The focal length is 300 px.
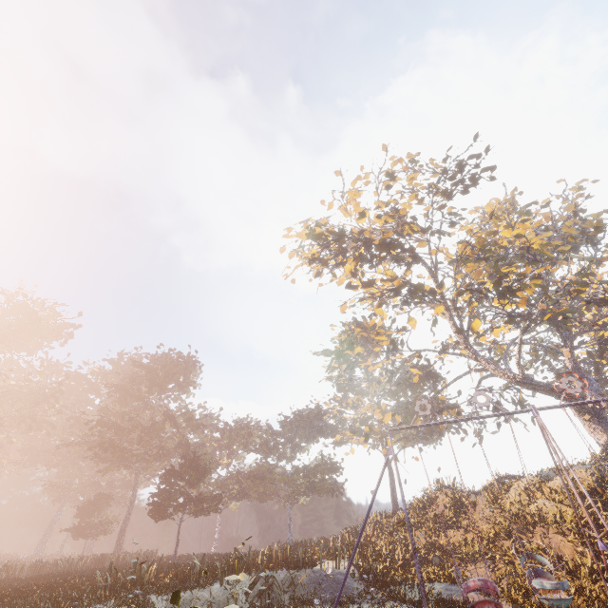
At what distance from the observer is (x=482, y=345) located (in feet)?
110

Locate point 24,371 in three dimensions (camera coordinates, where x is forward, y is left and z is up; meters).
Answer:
(63.16, 58.12, -14.11)

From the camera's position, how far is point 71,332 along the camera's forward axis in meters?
53.3

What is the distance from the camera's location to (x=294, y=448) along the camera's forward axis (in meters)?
48.4

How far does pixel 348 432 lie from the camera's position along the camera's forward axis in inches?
1692

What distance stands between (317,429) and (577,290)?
115ft

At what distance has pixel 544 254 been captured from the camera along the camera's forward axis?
62.7 ft

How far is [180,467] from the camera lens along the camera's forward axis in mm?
29859

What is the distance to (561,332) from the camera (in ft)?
92.5

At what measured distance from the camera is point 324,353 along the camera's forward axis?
55156 millimetres

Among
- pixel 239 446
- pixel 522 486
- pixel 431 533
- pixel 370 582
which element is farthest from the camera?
pixel 239 446

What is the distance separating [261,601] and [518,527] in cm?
1373

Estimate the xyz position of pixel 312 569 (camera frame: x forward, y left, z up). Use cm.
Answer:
(1577, -42, -1378)

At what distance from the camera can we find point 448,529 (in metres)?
21.5

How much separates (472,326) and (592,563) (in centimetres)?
1359

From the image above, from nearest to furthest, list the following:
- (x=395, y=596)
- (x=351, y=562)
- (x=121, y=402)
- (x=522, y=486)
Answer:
1. (x=351, y=562)
2. (x=395, y=596)
3. (x=522, y=486)
4. (x=121, y=402)

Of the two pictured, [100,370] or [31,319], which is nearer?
[31,319]

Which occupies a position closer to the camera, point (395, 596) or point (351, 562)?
point (351, 562)

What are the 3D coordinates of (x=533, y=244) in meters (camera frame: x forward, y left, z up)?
(28.58, -21.57, 5.58)

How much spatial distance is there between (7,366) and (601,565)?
88494 millimetres

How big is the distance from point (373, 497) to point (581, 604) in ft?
23.4

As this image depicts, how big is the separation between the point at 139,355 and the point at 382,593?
6580 cm

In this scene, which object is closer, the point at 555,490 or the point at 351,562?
the point at 351,562
